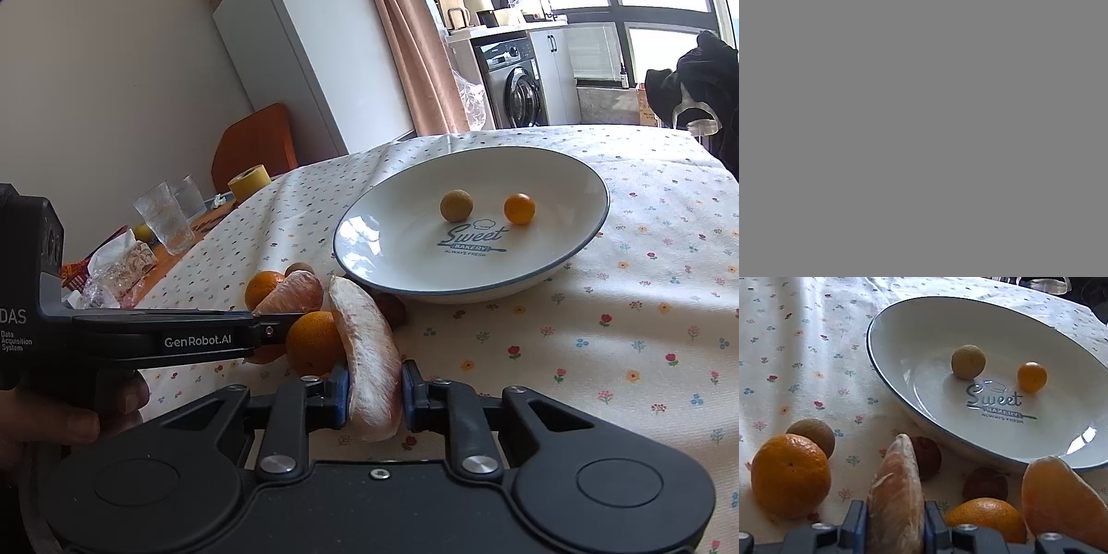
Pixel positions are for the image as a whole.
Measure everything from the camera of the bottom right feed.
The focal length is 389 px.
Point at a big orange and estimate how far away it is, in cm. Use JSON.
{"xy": [790, 476], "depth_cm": 16.5}
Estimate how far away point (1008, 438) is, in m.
0.252
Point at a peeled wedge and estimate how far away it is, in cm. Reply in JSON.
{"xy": [893, 514], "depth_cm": 12.5}
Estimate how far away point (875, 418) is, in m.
0.249
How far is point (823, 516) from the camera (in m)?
0.187
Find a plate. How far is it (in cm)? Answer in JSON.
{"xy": [900, 352], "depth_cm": 28.1}
